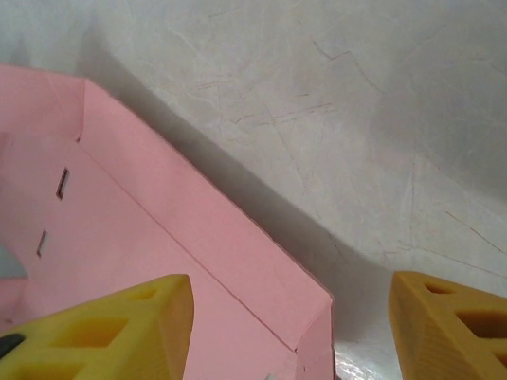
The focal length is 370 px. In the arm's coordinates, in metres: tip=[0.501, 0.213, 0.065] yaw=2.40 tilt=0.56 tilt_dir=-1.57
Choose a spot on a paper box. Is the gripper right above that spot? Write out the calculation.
Paper box: pixel (99, 208)
Spot straight below the gripper: (340, 241)
Error right in the picture ≈ -0.126 m
Error up in the picture ≈ 0.003 m
Picture right, in the arm's axes = (cos(yaw), sin(yaw)) = (cos(2.40), sin(2.40)) = (-0.737, 0.675)
Picture up, in the arm's axes = (-sin(yaw), cos(yaw)) = (-0.675, -0.737)
Move = error right * picture right + error up * picture up = -0.126 * (-0.737, 0.675) + 0.003 * (-0.675, -0.737) = (0.091, -0.087) m
New position = tip + move = (0.501, 0.213) + (0.091, -0.087) = (0.592, 0.126) m
Distance to move = sqrt(0.091^2 + (-0.087)^2) = 0.126 m
Lined up (within 0.02 m)? 0.126 >= 0.02, so no
